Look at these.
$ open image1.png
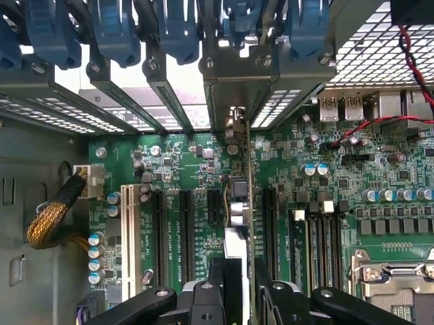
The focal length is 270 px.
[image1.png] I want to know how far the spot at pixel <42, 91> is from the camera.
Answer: 10.0 centimeters
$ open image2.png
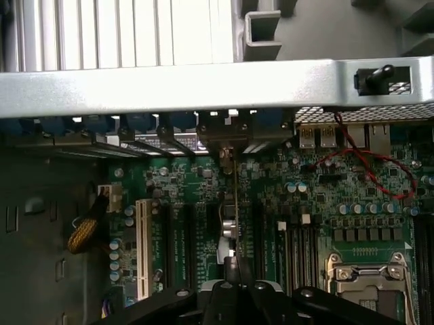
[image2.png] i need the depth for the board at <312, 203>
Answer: 24.1 centimeters
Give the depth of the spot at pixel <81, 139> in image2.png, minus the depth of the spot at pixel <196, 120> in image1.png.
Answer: -6.2 centimeters
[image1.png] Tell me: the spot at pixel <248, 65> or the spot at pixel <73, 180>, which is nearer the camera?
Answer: The spot at pixel <248, 65>
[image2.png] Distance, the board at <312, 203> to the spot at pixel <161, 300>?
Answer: 18.1 centimeters
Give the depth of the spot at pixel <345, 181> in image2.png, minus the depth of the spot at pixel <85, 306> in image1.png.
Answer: 6.5 centimeters
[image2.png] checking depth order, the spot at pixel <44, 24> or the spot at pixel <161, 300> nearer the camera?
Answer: The spot at pixel <161, 300>
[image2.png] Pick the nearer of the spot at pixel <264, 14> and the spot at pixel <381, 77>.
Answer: The spot at pixel <381, 77>
